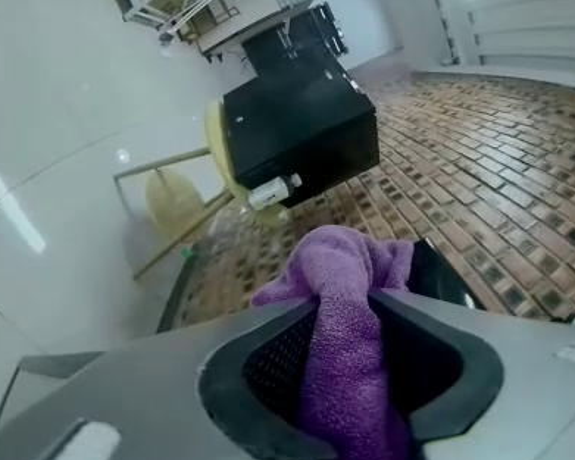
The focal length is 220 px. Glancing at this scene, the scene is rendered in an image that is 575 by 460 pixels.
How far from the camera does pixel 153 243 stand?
3.792 feet

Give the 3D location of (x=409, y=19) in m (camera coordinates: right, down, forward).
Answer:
(1.274, -2.338, 1.511)

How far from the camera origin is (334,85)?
59.5 cm

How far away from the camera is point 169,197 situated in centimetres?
102.0

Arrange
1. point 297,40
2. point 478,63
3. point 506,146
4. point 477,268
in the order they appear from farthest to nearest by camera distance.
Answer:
point 297,40 > point 478,63 > point 506,146 > point 477,268

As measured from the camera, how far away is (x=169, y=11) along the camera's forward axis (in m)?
1.48

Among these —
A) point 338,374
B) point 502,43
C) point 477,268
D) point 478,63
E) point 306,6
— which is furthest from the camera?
point 306,6

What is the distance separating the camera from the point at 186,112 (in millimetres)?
1867

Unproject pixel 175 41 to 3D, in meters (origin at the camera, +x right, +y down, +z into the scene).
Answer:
(-1.432, -2.031, 1.946)

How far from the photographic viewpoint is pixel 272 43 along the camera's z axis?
9.572 feet

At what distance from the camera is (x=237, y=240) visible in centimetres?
122.4

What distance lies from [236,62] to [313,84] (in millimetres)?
4177

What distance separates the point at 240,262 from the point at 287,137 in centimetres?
63.3

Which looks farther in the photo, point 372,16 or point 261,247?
point 372,16

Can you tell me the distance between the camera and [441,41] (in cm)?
149.9

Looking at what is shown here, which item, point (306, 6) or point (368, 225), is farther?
point (306, 6)

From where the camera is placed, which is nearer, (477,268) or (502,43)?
(477,268)

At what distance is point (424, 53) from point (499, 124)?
1.97 meters

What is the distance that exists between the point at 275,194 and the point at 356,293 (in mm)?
619

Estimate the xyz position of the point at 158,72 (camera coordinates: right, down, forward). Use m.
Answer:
(-1.225, -1.284, 1.587)

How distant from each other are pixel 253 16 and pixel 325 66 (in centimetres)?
276.2

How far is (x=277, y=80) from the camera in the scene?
0.70 m

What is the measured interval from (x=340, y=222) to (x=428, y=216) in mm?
340
